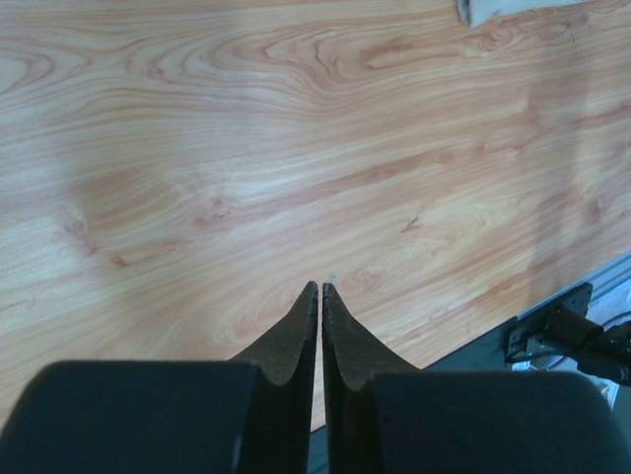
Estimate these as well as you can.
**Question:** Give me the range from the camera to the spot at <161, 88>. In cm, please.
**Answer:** Around 24.0cm

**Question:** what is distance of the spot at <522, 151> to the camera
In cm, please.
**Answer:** Around 43.2cm

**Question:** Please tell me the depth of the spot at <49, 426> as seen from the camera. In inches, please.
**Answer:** Around 1.2in

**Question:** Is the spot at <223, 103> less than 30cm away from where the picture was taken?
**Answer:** Yes

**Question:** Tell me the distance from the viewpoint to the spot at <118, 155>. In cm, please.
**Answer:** Around 24.1cm

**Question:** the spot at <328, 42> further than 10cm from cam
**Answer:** Yes

